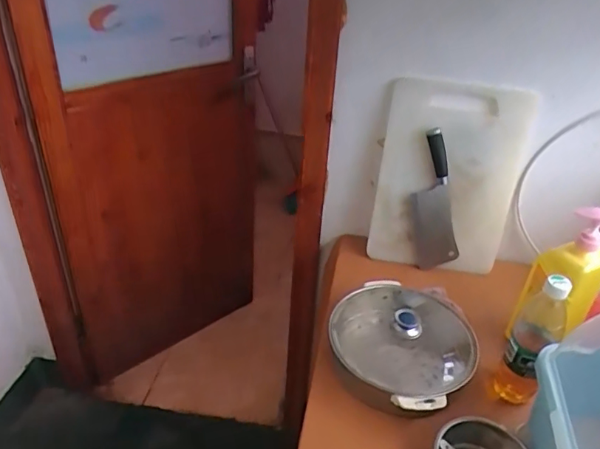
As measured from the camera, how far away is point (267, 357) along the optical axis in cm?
172.7

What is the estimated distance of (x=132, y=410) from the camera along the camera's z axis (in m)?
1.65

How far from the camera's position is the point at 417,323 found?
0.80 m

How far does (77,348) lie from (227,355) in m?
0.47

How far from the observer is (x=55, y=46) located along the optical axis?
1.07m

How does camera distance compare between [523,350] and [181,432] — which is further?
[181,432]

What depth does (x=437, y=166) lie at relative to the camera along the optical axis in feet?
3.19

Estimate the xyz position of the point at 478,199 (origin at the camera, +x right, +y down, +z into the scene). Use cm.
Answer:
(34.8, -5.0, 100.4)

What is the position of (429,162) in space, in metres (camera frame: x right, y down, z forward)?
(0.244, -0.116, 0.969)

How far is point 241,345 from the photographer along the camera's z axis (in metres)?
1.76

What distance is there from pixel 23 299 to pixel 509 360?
1.12 meters

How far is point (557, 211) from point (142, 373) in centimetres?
133.7

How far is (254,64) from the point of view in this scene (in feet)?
4.53

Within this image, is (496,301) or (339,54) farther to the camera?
(496,301)

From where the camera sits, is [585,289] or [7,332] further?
[7,332]

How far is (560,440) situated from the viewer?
0.57 meters

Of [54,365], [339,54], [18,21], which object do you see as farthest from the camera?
[54,365]

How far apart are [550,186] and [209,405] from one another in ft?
3.98

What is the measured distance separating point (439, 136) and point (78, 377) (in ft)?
4.42

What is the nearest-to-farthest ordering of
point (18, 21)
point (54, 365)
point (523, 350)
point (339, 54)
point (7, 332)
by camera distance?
point (523, 350) → point (339, 54) → point (18, 21) → point (7, 332) → point (54, 365)

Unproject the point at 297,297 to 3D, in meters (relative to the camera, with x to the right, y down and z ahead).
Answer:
(-0.007, 0.192, 1.356)

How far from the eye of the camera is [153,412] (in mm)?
1645

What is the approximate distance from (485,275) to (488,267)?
1.7 cm
